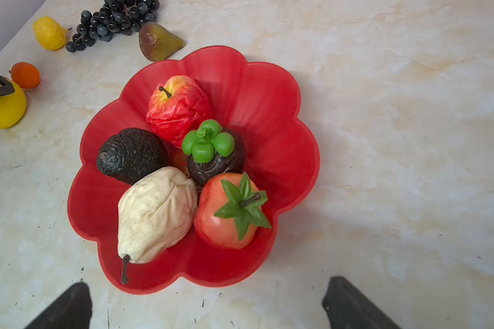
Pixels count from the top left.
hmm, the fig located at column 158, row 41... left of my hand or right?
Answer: Left, judging by the image.
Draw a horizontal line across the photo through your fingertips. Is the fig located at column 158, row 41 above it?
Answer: Yes.
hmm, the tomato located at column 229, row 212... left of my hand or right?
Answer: Right, judging by the image.
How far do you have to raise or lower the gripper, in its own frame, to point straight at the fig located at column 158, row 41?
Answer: For the arm to point straight at the fig located at column 158, row 41, its up/down shift in the tool frame is 4.0 cm up.
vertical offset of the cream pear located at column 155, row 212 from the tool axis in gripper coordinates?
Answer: Move 5.8 cm down.
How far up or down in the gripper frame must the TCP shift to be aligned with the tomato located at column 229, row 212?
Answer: The TCP, moving up or down in the end effector's frame to center on the tomato located at column 229, row 212, needs to go 4.3 cm down.
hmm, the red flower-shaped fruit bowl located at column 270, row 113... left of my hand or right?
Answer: Right, judging by the image.
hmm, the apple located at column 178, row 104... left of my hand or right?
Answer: Left, judging by the image.
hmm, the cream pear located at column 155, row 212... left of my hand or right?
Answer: Left, judging by the image.
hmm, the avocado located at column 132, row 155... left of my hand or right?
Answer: Left, judging by the image.
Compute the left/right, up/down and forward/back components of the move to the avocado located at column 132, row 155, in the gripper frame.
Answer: The gripper should go 7.6 cm left, 3.6 cm down and 16.4 cm forward.
